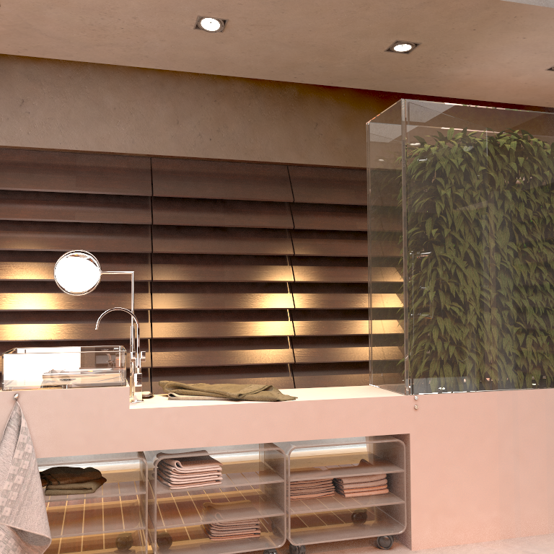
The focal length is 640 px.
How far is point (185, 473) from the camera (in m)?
2.35
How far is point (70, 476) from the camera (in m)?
2.32
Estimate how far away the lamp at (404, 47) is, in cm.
379.7
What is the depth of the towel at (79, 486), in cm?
231.4
